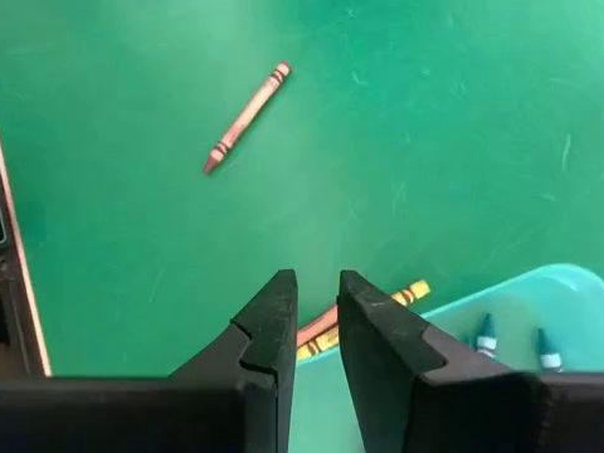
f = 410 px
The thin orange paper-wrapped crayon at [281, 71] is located 0.202 m from the end effector's fingertips.
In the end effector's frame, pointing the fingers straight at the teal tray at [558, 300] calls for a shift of 0.133 m right and 0.058 m down.
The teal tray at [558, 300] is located 0.171 m from the end effector's fingertips.
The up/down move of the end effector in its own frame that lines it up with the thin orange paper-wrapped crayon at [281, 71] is 0.055 m up.
